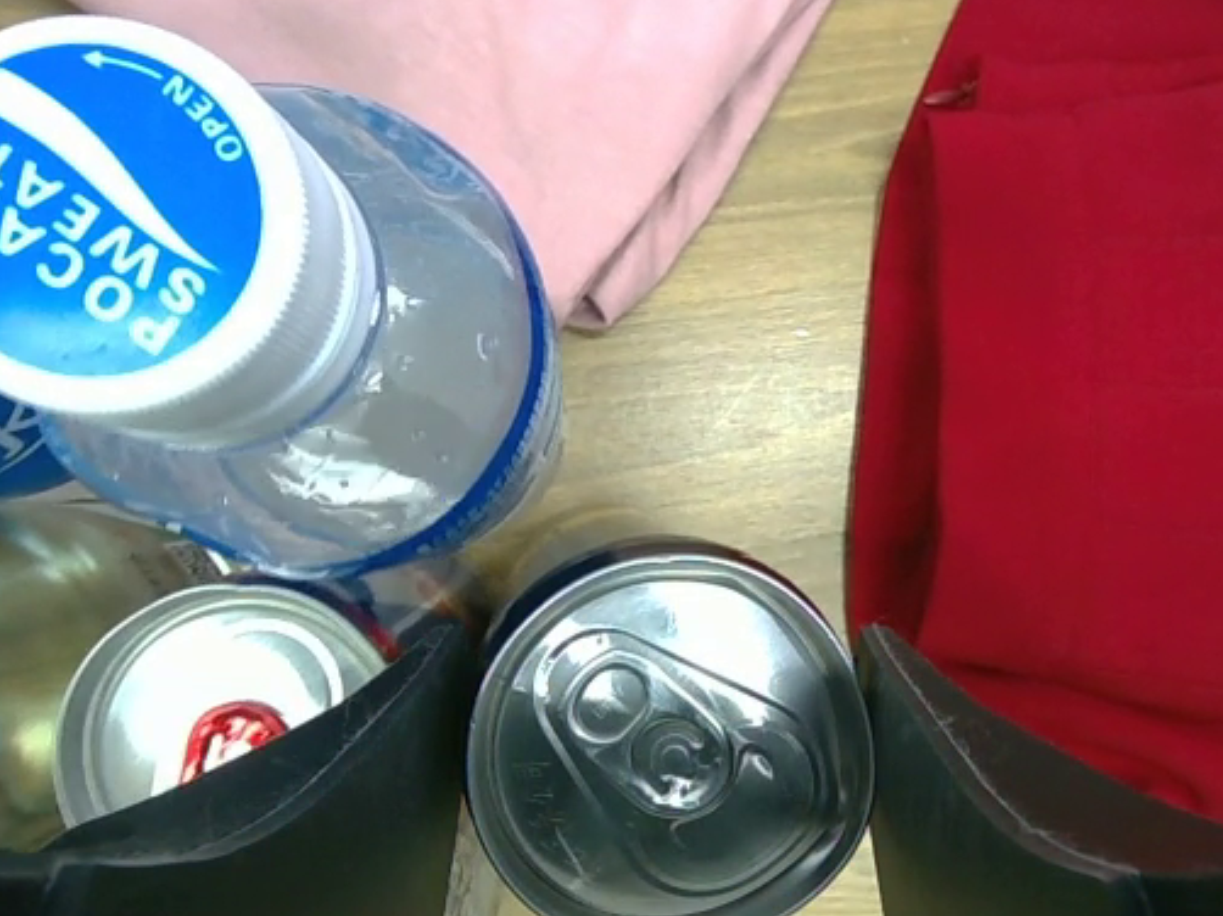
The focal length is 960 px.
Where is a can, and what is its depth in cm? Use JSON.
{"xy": [149, 722], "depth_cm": 14.0}
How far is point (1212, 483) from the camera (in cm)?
26.0
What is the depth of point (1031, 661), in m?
0.261
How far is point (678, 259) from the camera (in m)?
0.279
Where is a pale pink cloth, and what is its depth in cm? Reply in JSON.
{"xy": [605, 71], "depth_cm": 25.7}
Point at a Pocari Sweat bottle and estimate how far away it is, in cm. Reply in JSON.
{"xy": [264, 303], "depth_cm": 7.1}
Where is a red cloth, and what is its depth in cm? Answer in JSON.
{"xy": [1168, 490], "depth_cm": 25.9}
